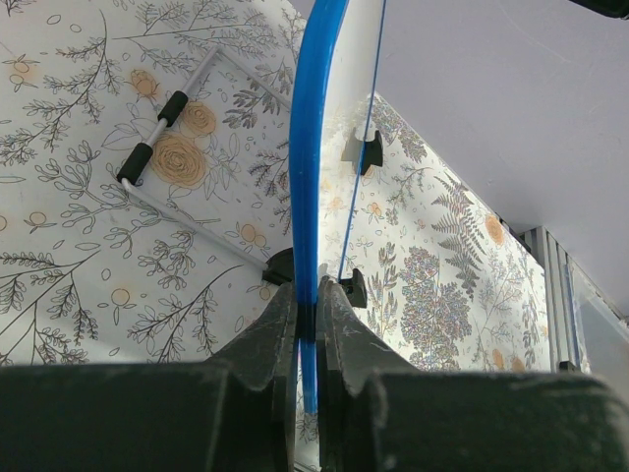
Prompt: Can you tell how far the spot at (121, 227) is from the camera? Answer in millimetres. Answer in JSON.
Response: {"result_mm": 232}

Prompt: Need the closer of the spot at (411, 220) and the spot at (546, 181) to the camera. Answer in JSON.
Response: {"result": "spot at (411, 220)"}

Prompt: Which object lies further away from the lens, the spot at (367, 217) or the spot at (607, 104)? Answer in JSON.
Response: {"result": "spot at (607, 104)"}

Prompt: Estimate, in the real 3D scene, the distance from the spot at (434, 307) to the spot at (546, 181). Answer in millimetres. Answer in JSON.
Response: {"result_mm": 316}

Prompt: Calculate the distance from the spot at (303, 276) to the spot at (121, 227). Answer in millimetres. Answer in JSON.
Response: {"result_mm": 162}

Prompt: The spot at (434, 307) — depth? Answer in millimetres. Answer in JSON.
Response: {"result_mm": 392}

